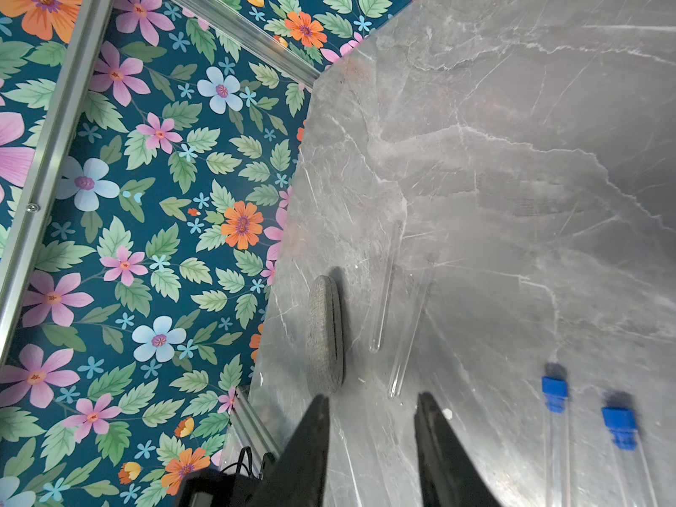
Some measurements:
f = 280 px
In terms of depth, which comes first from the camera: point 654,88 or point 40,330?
point 654,88

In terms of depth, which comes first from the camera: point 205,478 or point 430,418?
point 430,418

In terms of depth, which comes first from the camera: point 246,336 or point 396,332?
point 396,332

